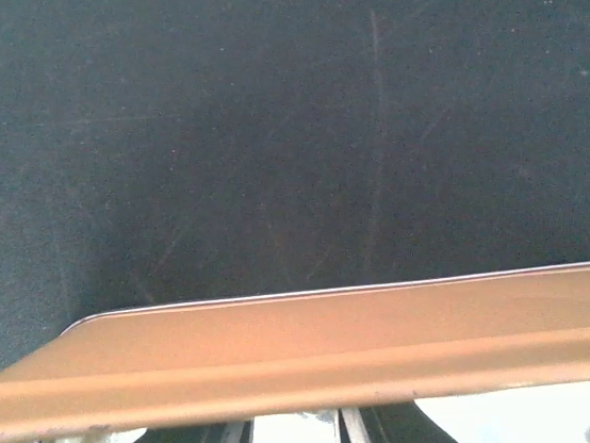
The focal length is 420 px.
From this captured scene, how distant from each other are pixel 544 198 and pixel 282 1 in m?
0.085

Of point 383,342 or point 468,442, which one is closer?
point 383,342

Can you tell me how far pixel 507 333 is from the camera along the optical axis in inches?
2.55

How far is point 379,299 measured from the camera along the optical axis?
9.6 cm

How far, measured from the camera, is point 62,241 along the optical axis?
105 millimetres

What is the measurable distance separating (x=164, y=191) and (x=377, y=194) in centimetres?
5.4

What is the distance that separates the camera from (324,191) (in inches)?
4.20

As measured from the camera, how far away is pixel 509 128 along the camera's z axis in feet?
0.354

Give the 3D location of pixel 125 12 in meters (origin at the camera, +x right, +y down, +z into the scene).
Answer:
(-0.044, -0.054, 0.104)

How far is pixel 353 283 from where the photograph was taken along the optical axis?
0.353ft

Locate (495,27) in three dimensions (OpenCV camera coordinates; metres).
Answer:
(0.052, -0.050, 0.108)

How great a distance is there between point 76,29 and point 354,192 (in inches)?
3.27

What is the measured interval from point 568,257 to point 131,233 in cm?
11.3

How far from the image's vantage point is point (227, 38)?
0.105 meters

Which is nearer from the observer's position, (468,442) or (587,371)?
(587,371)

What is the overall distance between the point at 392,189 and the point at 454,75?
0.034 meters

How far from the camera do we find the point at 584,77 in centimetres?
10.9

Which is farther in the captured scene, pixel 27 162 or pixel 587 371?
pixel 27 162

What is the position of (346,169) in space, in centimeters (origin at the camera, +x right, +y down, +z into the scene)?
(1.3, -1.3, 10.7)

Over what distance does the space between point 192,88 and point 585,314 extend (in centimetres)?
9.6

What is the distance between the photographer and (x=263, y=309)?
98 mm
